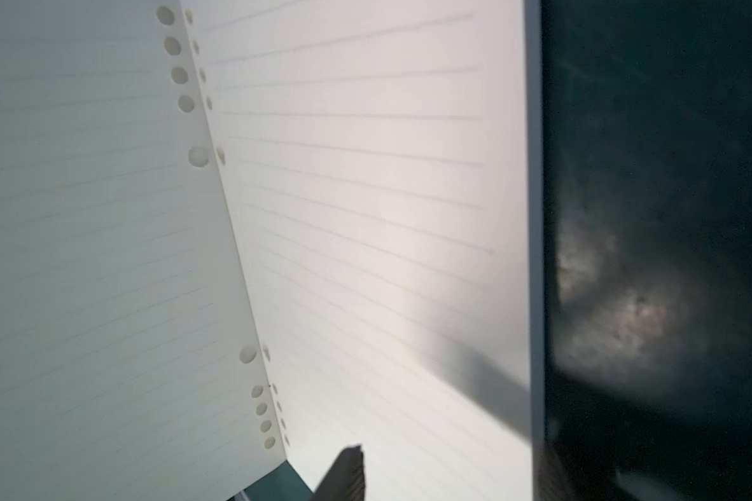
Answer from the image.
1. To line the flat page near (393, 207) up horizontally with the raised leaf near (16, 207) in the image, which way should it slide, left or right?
left
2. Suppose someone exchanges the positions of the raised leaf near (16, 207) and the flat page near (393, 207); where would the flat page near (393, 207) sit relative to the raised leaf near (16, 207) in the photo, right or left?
left
